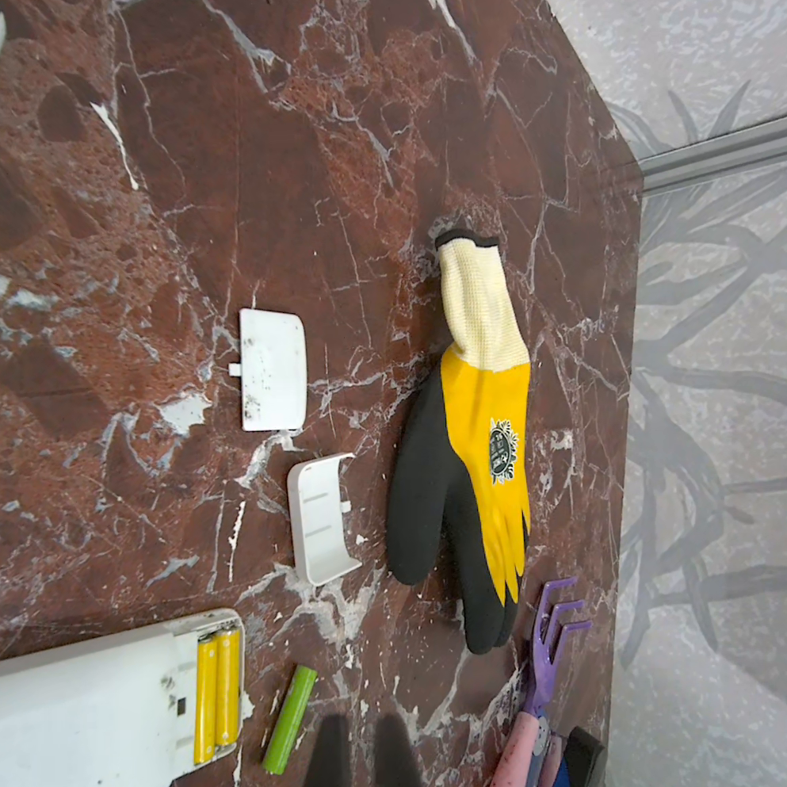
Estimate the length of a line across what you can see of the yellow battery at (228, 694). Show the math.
True span ≈ 4.3 cm
Endpoints: (228, 632), (228, 745)
Span in pixels = 745 - 632 = 113 px
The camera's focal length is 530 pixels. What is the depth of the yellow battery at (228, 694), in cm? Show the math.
Distance from the camera = focal length · true span / span in pixels = 530 · 4.3 / 113 = 20.2 cm
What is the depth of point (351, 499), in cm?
28.3
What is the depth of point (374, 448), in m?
0.296
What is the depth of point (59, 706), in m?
0.163
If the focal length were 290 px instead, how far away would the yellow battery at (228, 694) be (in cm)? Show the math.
Distance from the camera = focal length · true span / span in pixels = 290 · 4.3 / 113 = 11.0 cm
